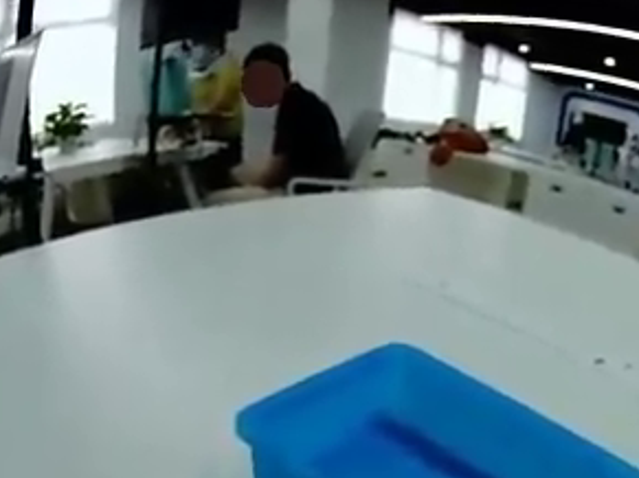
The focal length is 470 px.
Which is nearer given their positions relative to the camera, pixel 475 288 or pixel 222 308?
pixel 222 308

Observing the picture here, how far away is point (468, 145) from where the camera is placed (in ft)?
10.138

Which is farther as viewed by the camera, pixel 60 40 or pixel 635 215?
pixel 60 40

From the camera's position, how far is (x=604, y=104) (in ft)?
16.653

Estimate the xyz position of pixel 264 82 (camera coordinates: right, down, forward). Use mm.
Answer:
(-233, -674, 1880)

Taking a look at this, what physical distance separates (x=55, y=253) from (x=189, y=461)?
496mm

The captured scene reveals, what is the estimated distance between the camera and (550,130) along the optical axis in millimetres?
5602

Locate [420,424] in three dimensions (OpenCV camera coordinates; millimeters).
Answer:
(59, 107, 249)

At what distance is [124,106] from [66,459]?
451.1 cm

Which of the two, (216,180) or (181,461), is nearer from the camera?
(181,461)

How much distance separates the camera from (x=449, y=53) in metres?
5.613

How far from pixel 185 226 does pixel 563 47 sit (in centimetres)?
619.4

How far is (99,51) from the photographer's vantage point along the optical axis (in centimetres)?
379.3

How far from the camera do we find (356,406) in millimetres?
247

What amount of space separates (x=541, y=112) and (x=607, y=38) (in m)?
1.500

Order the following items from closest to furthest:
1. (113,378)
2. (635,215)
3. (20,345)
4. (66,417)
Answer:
(66,417) → (113,378) → (20,345) → (635,215)

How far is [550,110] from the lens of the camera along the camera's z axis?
5.578 meters

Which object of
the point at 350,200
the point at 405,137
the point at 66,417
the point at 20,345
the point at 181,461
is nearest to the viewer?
the point at 181,461

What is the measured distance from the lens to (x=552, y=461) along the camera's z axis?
191mm

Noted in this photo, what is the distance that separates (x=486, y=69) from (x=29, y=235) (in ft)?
20.089

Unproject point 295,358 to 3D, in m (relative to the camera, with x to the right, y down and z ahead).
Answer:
(-0.019, 0.090, 0.342)

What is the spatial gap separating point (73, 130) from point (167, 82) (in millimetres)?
1440

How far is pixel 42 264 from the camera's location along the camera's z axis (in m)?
0.557
